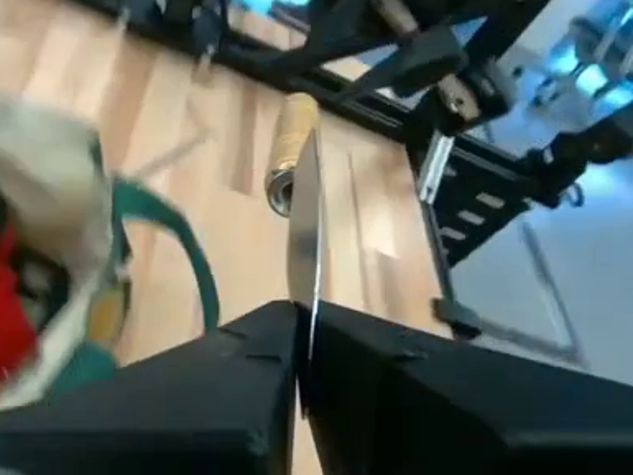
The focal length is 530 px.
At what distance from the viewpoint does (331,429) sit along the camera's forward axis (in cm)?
7.6

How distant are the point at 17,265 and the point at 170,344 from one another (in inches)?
4.92

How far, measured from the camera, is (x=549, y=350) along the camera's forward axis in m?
2.210

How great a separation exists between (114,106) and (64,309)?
10.03 inches

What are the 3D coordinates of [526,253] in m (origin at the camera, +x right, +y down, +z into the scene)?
(0.963, 0.076, 2.608)

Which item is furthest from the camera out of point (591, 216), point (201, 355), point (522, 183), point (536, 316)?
point (591, 216)

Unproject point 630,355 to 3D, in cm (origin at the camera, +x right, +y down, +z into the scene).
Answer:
(134.9, 51.4, 249.1)

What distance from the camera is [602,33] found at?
3851 mm

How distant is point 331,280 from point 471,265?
187.8 centimetres

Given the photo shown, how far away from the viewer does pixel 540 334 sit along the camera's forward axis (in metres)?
2.241

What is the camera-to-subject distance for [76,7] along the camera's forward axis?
0.594 meters

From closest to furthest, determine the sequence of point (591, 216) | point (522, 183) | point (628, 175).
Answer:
point (522, 183) → point (591, 216) → point (628, 175)

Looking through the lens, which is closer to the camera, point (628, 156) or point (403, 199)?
point (403, 199)

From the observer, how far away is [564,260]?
274.9 cm

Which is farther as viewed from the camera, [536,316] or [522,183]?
[536,316]

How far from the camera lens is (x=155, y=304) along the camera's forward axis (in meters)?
0.410

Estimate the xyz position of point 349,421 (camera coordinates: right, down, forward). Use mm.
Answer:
(4, 23, 69)

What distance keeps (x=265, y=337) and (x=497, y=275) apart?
94.98 inches

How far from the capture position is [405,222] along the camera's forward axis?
2.167 ft

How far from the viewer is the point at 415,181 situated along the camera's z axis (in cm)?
73.6

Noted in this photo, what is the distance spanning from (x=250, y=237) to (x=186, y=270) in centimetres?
8.6

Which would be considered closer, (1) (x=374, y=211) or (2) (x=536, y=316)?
(1) (x=374, y=211)

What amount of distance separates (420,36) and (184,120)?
1.051 feet
